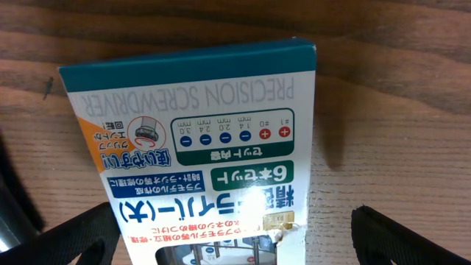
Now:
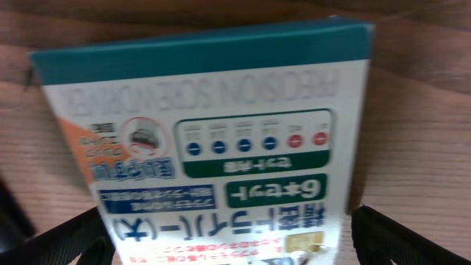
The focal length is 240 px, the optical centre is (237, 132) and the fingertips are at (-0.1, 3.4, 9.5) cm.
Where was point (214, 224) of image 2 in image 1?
[203, 206]
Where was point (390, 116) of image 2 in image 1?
[346, 116]
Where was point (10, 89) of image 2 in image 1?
[32, 97]
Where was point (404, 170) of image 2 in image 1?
[363, 161]
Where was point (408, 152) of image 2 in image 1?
[364, 146]
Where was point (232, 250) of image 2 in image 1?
[219, 229]
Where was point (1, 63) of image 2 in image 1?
[25, 76]
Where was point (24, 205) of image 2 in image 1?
[36, 200]
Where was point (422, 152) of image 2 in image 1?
[375, 146]
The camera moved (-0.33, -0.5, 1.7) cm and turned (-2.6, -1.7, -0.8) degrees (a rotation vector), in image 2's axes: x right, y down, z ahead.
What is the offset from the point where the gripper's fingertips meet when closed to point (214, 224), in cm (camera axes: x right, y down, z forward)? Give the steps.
Match in image 1: (203, 206)
Lens distortion: small
Corrected for the turn = (203, 206) rotated by (2.6, 1.7, 0.8) degrees = (210, 194)
Parallax in y = 194 - 224 = -30 px
Pixels from centre = 194 - 132 = 62 px
Depth = (focal length · move down - pixels from centre · move ahead) / parallax = (240 · (-0.5) - 62 · 1.7) / (-30) = (-120 - 105.4) / (-30) = -225.4 / (-30) = 7.5 cm
Right of the camera = (x - centre x) · depth / focal length = (214 - 237) · 7.5 / 240 = -0.7 cm
Down from the camera = (y - centre y) · depth / focal length = (224 - 132) · 7.5 / 240 = 2.9 cm
Offset = (right, down, depth) - fingertips = (-0.7, 2.9, 7.5) - (-0.1, 3.4, 9.5) = (-0.6, -0.5, -2.0) cm
Between the fingers? maybe
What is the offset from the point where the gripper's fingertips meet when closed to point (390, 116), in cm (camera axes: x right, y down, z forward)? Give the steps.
Match in image 1: (346, 116)
Lens distortion: small
Corrected for the turn = (346, 116) rotated by (2.6, 1.7, 0.8) degrees = (355, 106)
Parallax in x = 355 - 390 = -35 px
Pixels from centre = 355 - 237 = 118 px
Depth = (focal length · move right - pixels from centre · move ahead) / parallax = (240 · (-0.33) - 118 · 1.7) / (-35) = (-79.2 - 200.6) / (-35) = -279.8 / (-35) = 8.0 cm
Right of the camera = (x - centre x) · depth / focal length = (390 - 237) · 8.0 / 240 = 5.1 cm
Down from the camera = (y - centre y) · depth / focal length = (116 - 132) · 8.0 / 240 = -0.5 cm
Offset = (right, down, depth) - fingertips = (5.1, -0.5, 8.0) - (-0.1, 3.4, 9.5) = (5.2, -3.9, -1.5) cm
Between the fingers? no
